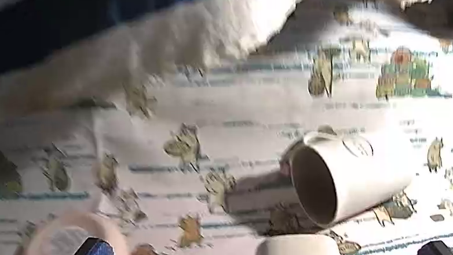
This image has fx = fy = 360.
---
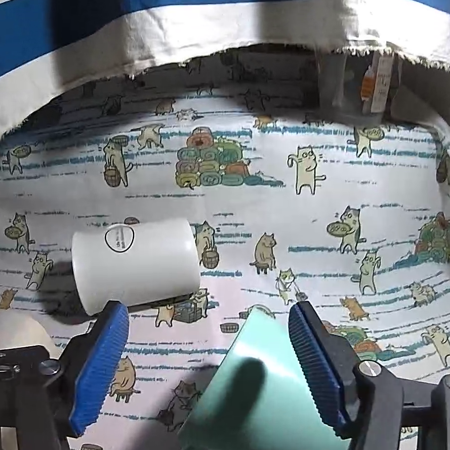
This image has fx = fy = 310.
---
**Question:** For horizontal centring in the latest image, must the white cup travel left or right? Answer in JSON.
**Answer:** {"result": "right"}

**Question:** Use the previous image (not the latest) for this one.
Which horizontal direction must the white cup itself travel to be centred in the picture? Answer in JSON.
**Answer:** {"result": "left"}

